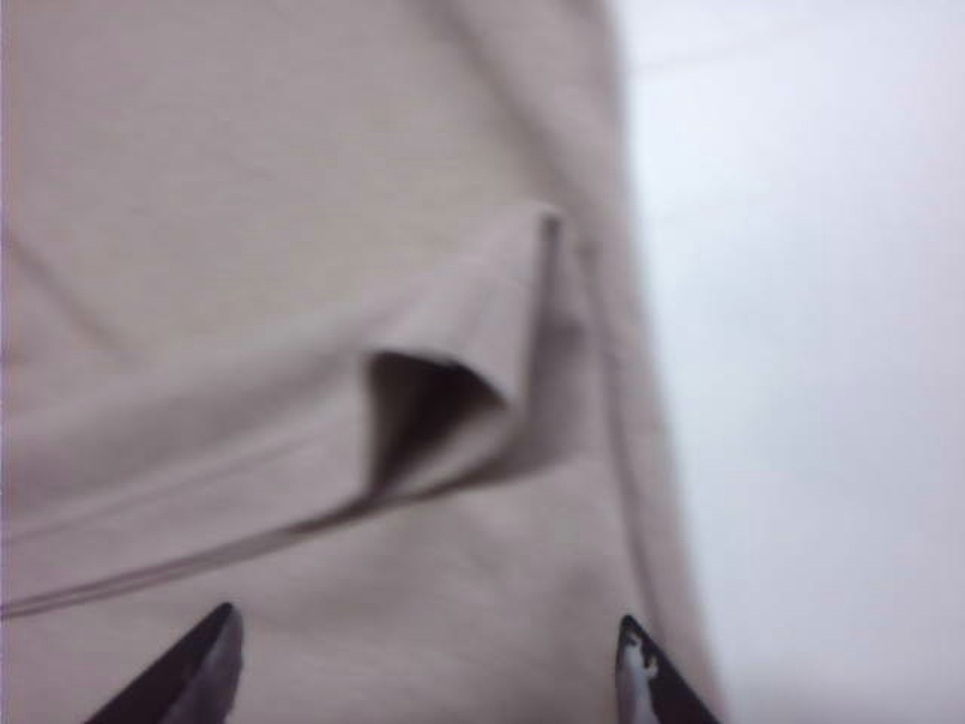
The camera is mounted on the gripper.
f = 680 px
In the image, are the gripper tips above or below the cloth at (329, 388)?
below
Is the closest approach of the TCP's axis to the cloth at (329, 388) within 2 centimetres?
no
